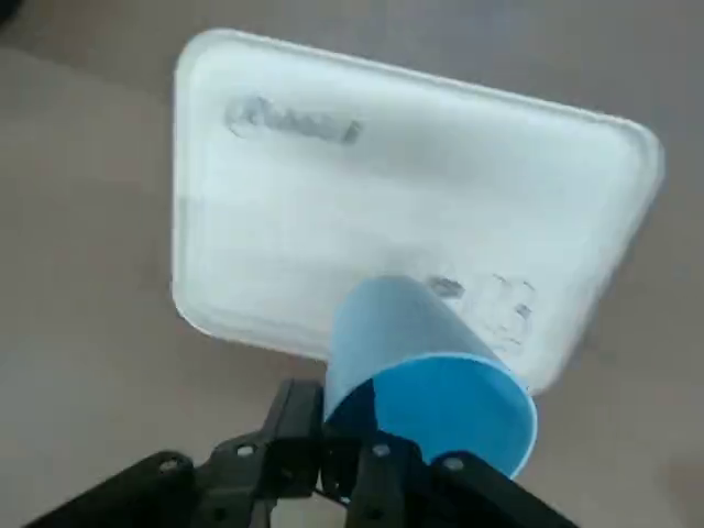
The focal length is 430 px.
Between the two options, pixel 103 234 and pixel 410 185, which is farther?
pixel 103 234

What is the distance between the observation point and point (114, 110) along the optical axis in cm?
28.3

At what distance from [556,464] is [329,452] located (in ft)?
1.19

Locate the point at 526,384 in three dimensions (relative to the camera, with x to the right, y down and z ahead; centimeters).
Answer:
(14.0, 9.5, 34.8)

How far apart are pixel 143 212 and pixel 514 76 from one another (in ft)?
0.89

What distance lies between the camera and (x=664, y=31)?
0.796ft

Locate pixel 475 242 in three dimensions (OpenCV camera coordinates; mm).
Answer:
(86, -19, 303)

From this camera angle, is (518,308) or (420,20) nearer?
(420,20)

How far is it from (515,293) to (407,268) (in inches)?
3.27

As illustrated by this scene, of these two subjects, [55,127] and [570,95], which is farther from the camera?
[55,127]

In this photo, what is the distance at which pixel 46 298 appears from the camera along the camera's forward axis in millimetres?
351

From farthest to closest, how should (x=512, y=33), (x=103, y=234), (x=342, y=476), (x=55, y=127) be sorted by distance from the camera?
(x=103, y=234) > (x=55, y=127) > (x=512, y=33) > (x=342, y=476)

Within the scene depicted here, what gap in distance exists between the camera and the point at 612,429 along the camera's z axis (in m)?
0.37

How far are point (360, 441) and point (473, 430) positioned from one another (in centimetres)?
7.5

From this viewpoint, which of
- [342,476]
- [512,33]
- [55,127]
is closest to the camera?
[342,476]

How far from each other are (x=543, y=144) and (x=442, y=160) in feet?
0.21

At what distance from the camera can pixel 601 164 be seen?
273 mm

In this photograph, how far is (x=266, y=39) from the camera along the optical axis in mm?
255

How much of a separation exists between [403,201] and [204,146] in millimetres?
140

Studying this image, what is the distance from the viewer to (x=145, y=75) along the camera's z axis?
272 mm

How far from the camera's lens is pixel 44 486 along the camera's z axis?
0.45m

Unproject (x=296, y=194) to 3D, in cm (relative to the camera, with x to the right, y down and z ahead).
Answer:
(-4.1, -5.2, 29.7)

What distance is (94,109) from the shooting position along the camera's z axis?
284 mm
